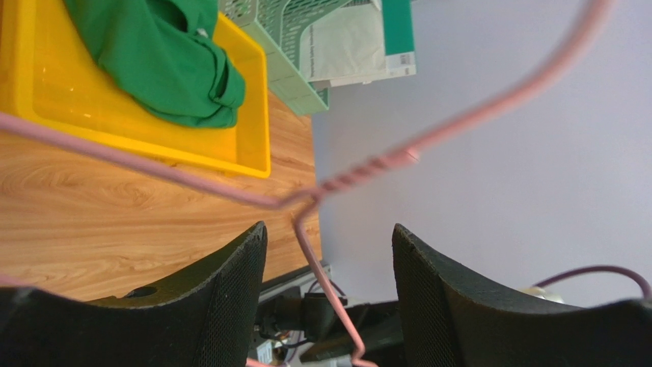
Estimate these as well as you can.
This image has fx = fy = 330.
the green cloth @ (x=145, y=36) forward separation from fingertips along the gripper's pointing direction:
281 mm
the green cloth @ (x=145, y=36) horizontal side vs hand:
left
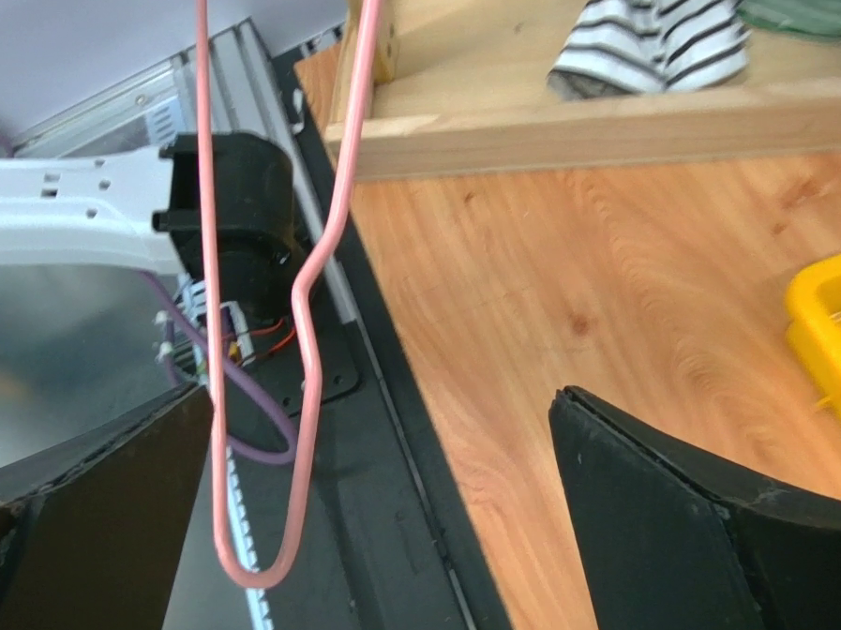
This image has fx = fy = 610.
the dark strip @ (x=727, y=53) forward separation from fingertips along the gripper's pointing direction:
327 mm
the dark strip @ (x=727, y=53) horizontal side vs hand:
right
